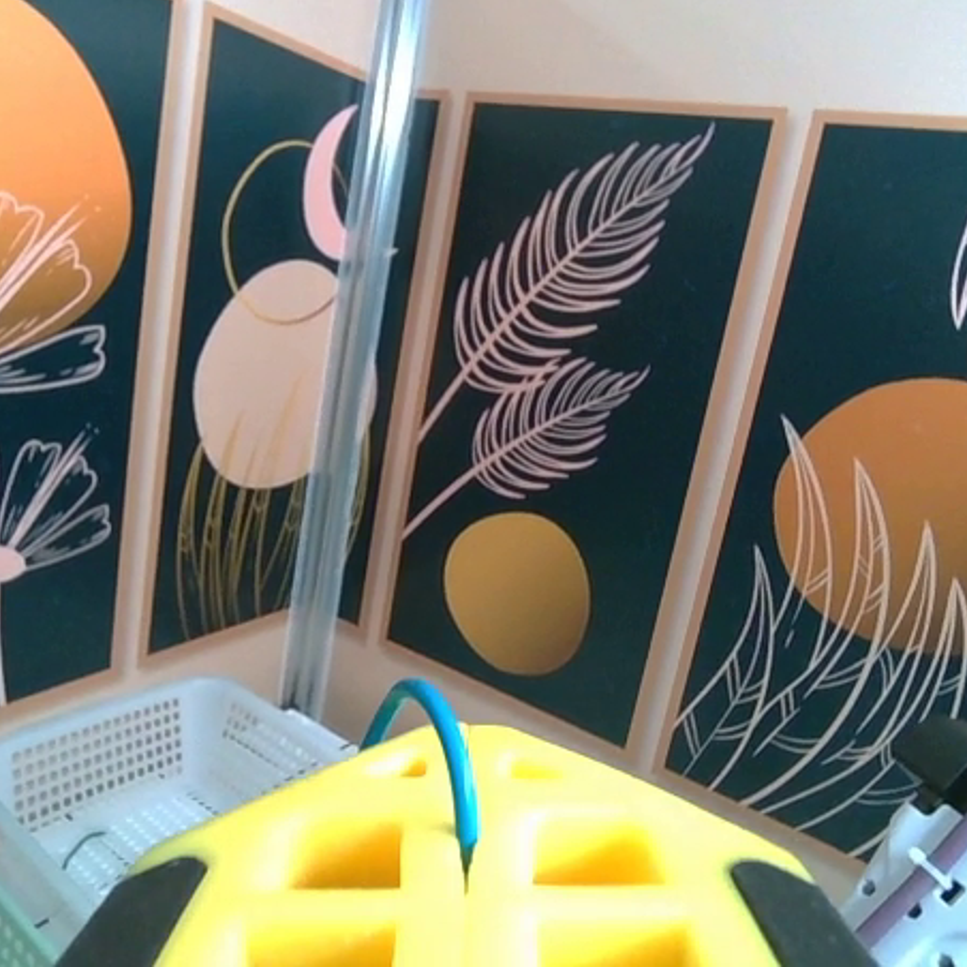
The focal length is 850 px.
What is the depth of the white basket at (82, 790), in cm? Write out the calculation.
True span ≈ 26.1 cm
Edge pixels: (1, 855), (251, 694)
Span in the image = √((251 - 1)² + (855 - 694)²) = 297 px
Depth = focal length · true span / span in the image = 850 · 26.1 / 297 = 74.7 cm
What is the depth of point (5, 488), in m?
0.68
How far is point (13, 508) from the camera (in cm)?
69.4
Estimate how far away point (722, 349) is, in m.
0.76
